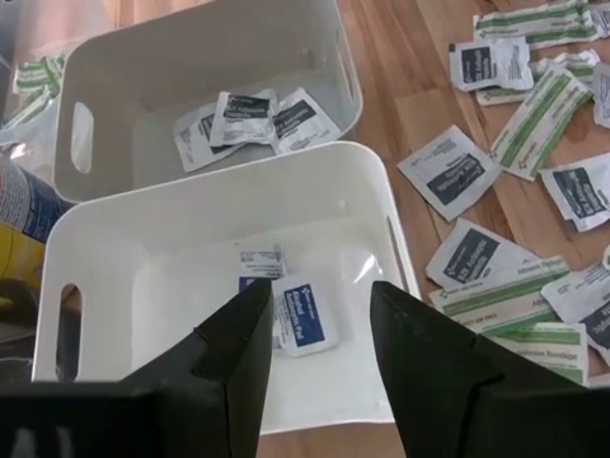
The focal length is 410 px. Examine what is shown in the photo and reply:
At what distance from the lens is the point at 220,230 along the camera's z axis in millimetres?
281

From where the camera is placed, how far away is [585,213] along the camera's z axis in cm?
26.0

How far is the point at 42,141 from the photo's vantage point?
0.30m

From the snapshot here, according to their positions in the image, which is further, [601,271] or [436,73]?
[436,73]

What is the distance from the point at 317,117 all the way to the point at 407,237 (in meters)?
0.12

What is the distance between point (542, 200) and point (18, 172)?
0.34 m

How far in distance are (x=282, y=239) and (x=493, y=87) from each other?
0.19 metres

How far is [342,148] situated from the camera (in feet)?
0.72

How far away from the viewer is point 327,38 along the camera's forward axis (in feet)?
0.98

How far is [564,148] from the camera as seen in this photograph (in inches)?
11.08

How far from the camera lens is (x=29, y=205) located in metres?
0.26

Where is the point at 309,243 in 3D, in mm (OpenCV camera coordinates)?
(3, 10, 284)

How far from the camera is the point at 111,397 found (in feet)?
0.11

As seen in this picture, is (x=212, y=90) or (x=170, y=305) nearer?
(x=170, y=305)

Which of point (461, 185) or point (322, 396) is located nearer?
point (322, 396)

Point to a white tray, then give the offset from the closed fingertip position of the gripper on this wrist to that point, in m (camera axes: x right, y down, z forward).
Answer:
(137, 242), offset (-0.121, -0.011, 0.169)

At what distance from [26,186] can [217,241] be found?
0.425ft

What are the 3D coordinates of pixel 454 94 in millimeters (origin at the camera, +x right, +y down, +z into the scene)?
(112, -101, 314)
